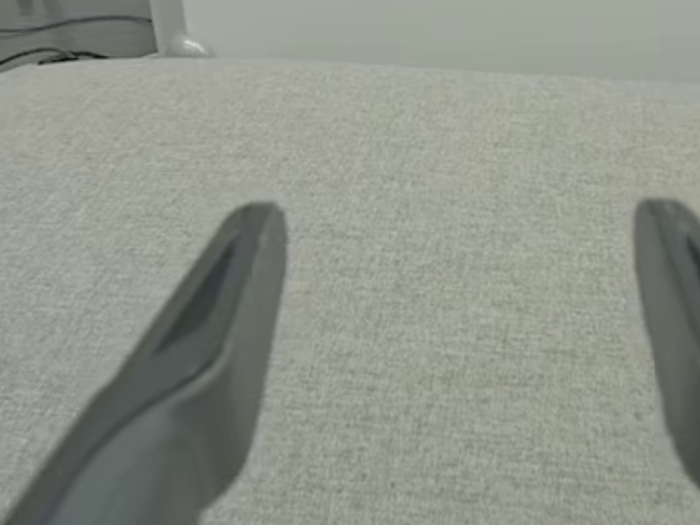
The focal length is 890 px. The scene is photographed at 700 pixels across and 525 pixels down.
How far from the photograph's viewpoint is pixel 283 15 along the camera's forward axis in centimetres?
68.5

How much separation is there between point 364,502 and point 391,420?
1.02 inches

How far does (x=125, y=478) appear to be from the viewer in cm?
7.2

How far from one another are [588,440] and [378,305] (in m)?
0.078

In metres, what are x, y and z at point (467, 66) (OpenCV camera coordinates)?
(0.092, -0.152, 0.666)

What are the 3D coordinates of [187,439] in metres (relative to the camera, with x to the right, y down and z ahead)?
(-0.013, 0.015, 0.078)

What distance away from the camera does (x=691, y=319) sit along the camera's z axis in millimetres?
83

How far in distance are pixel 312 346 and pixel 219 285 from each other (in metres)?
0.179

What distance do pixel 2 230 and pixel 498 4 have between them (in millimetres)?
416

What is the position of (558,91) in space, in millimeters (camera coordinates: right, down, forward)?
(97, -80, 398)

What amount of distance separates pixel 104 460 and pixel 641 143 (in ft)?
1.032

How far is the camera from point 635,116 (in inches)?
14.51

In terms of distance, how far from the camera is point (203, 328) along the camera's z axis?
0.086 m

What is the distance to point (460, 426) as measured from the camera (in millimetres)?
242

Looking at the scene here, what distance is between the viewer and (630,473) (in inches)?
8.89

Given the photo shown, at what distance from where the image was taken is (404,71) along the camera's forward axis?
1.417ft

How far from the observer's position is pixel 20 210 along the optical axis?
34.3 centimetres
